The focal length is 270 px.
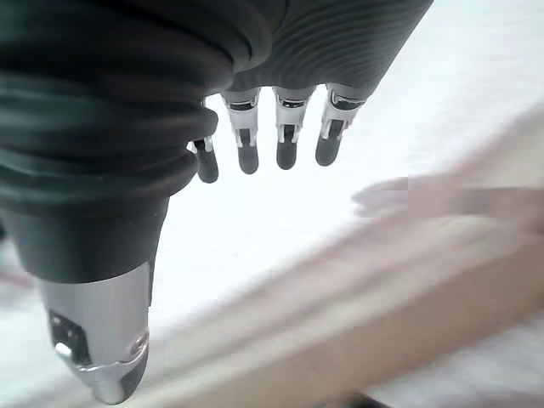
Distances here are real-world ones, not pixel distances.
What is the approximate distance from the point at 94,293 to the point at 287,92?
9.8 centimetres

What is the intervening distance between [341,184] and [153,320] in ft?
0.701

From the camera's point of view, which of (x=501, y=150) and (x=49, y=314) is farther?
(x=501, y=150)

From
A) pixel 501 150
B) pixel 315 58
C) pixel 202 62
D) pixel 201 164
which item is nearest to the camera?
pixel 202 62

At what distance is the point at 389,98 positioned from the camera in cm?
23.1

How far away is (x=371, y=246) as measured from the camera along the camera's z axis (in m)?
0.240

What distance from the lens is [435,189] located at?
213mm

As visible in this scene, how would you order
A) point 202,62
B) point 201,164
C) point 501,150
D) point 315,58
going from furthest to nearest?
point 501,150 > point 201,164 > point 315,58 > point 202,62

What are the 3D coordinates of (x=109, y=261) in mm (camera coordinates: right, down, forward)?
(-35, 10, 62)

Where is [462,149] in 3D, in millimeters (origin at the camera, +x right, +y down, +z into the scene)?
(155, -52, 204)

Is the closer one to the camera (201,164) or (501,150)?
(201,164)

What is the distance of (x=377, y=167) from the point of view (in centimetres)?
22.2

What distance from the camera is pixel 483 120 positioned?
0.670 feet

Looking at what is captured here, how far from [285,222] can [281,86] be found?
14.7 cm

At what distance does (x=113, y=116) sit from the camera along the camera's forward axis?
4.9 cm

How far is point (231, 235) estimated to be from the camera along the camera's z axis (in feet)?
0.805

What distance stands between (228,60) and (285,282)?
0.210 m

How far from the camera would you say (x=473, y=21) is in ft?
0.741

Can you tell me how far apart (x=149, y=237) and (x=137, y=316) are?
0.078 ft

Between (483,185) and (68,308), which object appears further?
(483,185)

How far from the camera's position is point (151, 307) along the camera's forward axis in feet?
0.837

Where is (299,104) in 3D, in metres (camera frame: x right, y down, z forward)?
(0.019, -0.053, 0.124)
